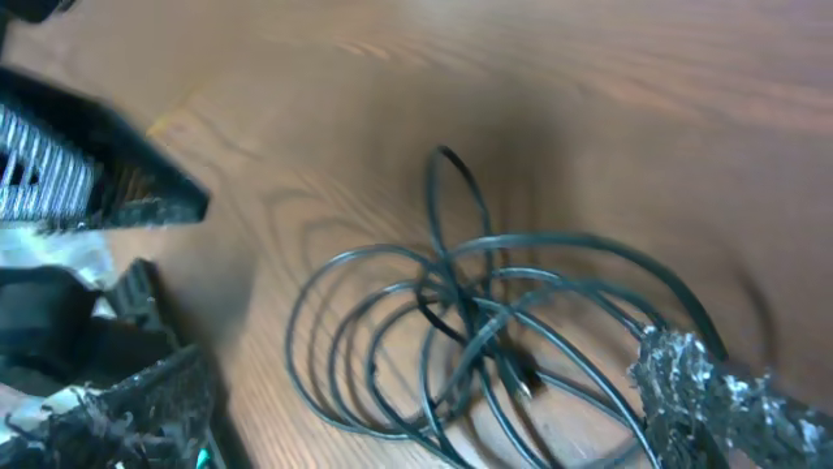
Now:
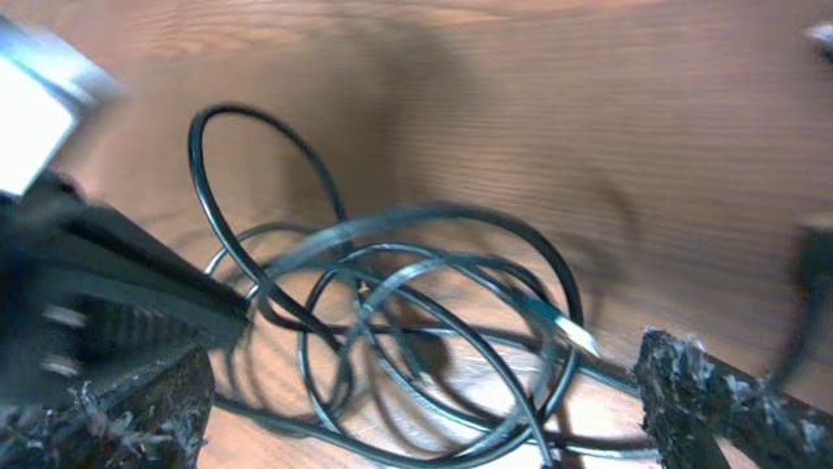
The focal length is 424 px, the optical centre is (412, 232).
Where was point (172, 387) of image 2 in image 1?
on the gripper
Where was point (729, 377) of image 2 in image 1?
on the gripper
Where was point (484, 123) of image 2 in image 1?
[654, 214]
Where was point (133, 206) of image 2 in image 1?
[283, 173]
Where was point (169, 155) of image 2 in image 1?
[329, 140]
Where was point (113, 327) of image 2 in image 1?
moved
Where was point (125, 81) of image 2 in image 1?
[308, 63]
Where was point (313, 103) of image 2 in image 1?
[479, 138]
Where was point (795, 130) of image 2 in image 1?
out of view
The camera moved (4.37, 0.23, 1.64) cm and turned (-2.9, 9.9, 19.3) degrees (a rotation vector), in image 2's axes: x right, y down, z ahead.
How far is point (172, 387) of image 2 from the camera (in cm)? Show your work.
Match in image 1: it moves with the camera, so can't triangulate
Estimated depth ~ 7.9 cm
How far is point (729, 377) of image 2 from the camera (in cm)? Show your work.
Match in image 1: it moves with the camera, so can't triangulate
Estimated depth ~ 7.3 cm
